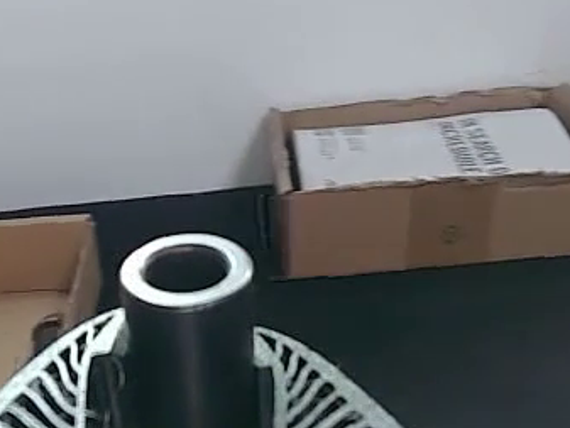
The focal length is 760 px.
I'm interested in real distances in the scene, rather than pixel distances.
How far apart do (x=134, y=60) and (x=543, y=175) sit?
9.52 inches

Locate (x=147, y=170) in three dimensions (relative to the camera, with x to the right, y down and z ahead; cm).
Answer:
(-8.9, -2.9, 49.3)

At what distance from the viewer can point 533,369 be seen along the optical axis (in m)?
0.342

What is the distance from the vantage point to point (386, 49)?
0.475 m

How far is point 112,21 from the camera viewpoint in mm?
446

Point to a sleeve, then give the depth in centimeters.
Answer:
[185,383], 11.4 centimeters

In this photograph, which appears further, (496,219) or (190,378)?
(496,219)

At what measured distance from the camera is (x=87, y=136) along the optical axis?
0.477 metres

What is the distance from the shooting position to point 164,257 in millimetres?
123

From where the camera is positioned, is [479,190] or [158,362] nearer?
[158,362]

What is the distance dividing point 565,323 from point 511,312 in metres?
0.025

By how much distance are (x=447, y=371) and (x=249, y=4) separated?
240 mm

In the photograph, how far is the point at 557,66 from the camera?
494 millimetres

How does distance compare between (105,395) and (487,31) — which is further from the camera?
(487,31)

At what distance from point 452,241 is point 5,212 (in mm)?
286

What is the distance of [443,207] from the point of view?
15.55 inches

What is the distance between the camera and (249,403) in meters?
0.121

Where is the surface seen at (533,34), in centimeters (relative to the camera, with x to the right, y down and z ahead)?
(15.2, -11.0, 48.2)
